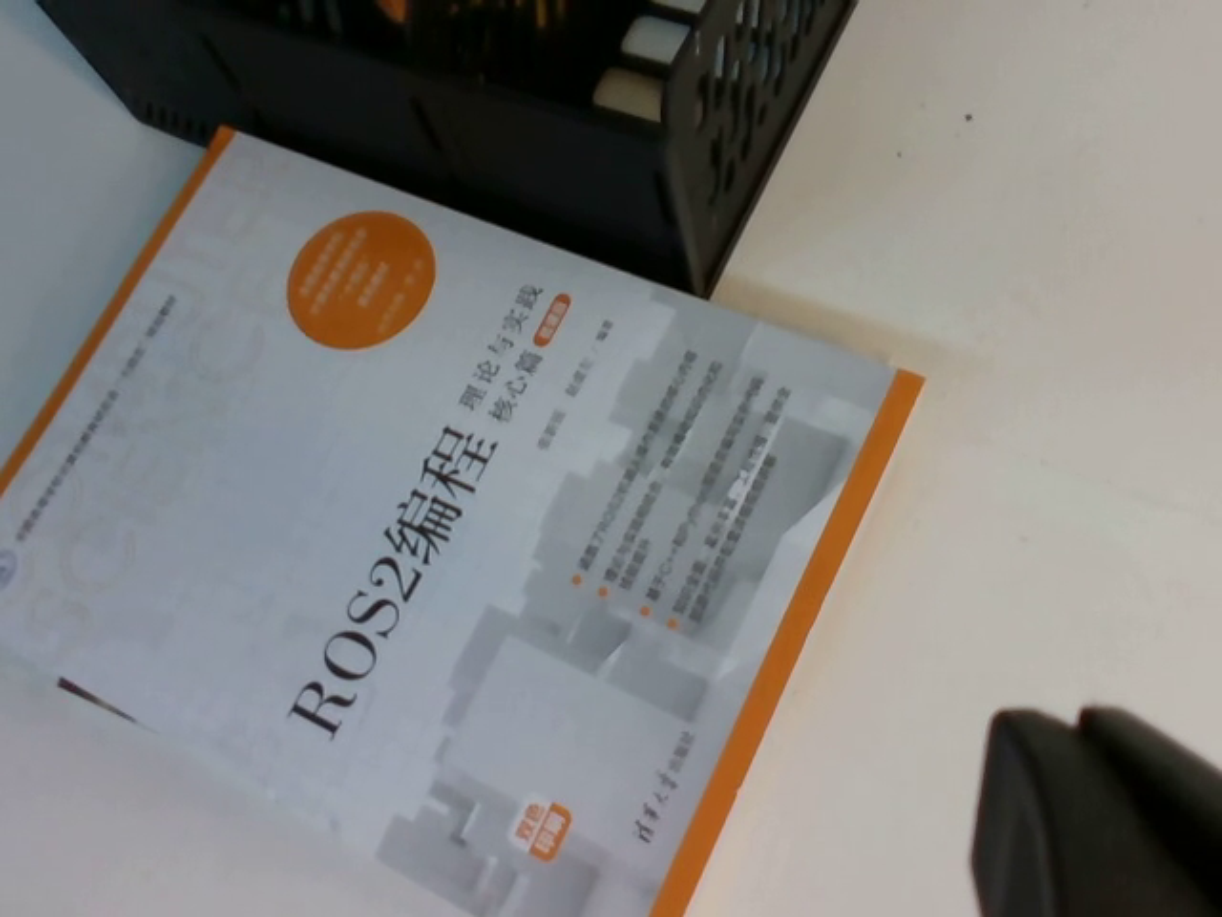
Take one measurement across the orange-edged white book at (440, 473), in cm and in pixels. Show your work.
Real span ≈ 18.9 cm
Edge pixels: (291, 806), (543, 245)
Span in the image = √((543 - 291)² + (806 - 245)²) = 615 px
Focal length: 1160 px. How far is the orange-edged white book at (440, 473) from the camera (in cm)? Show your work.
Depth = focal length · real span / span in the image = 1160 · 18.9 / 615 = 35.6 cm
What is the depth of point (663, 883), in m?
0.302
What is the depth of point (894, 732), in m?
0.333
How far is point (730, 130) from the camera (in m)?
0.363
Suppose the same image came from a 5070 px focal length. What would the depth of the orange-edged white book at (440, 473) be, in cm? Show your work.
Depth = focal length · real span / span in the image = 5070 · 18.9 / 615 = 155.8 cm
